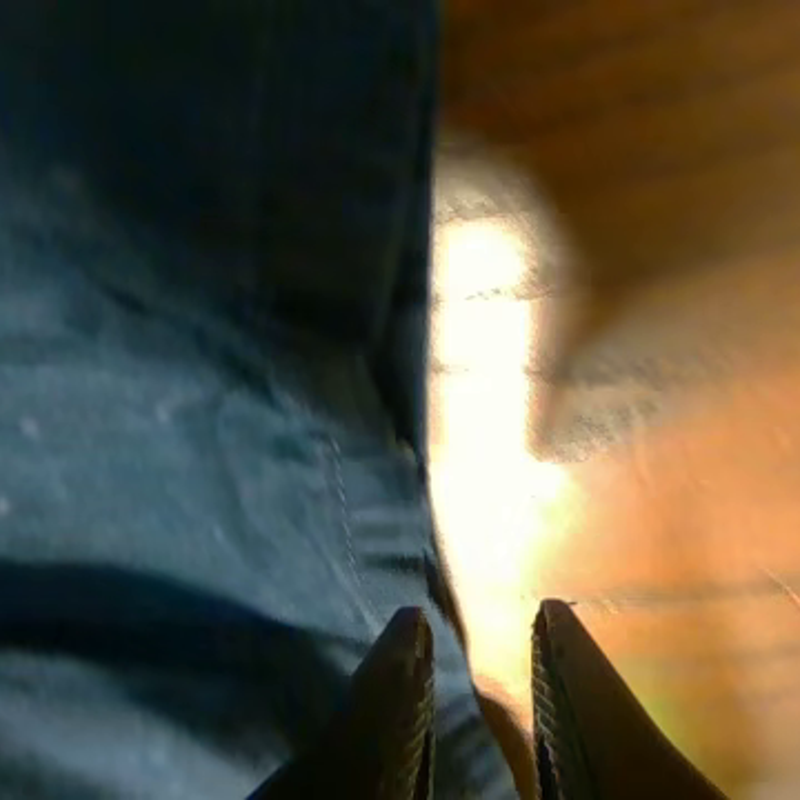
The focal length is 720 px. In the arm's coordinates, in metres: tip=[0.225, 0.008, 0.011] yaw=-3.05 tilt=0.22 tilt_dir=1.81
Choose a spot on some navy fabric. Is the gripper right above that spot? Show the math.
Navy fabric: at (107, 552)
Where the gripper would land: (472, 519)
Error right in the picture ≈ -0.057 m
Error up in the picture ≈ -0.003 m
Picture right, in the arm's axes = (cos(yaw), sin(yaw)) = (cos(-3.05), sin(-3.05)) = (-0.996, -0.091)
Picture up, in the arm's axes = (-sin(yaw), cos(yaw)) = (0.091, -0.996)
Move = error right × picture right + error up × picture up = -0.057 × (-0.996, -0.091) + (-0.003) × (0.091, -0.996) = (0.056, 0.008) m
Goal = tip + move = (0.225, 0.008) + (0.056, 0.008) = (0.281, 0.016) m
Length of the move = √(0.056² + 0.008²) = 0.057 m
Lined up (within 0.02 m)? 0.057 ≥ 0.02, so no
